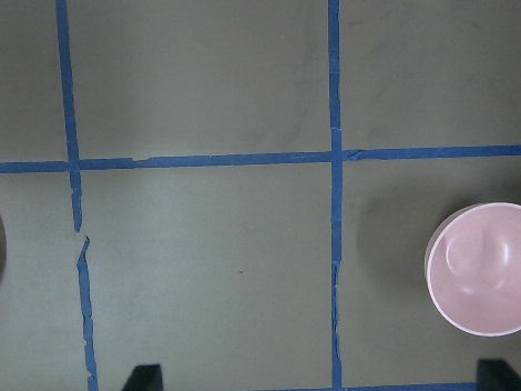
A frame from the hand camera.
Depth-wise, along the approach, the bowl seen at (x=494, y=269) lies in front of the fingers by 33cm.
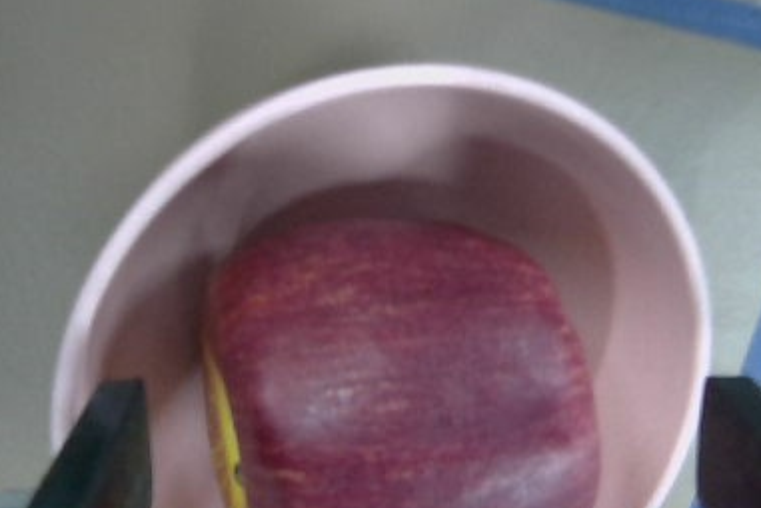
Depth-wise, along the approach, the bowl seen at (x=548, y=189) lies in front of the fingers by 4cm.
